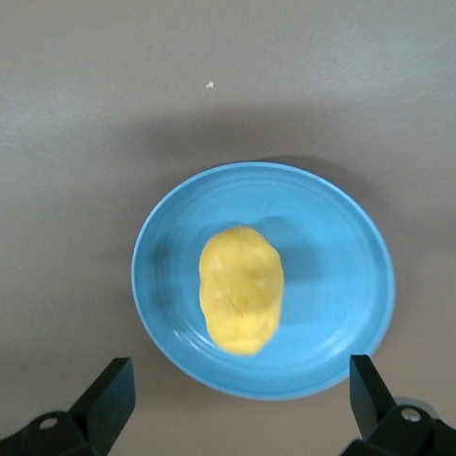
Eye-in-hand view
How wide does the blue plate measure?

Approx. 0.203 metres

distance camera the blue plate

Approx. 0.295 metres

